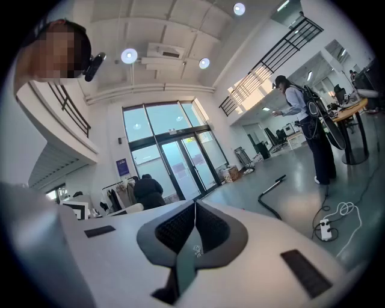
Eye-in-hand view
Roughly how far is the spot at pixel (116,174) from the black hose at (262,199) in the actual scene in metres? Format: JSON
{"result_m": 3.56}

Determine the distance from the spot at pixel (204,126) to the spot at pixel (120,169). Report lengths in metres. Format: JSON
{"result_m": 3.78}

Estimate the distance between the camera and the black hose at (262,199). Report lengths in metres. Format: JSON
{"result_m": 1.27}

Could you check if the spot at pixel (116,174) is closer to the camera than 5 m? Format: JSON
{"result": true}

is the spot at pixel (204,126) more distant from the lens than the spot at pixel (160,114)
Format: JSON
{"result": true}

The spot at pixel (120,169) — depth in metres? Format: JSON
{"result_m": 2.25}

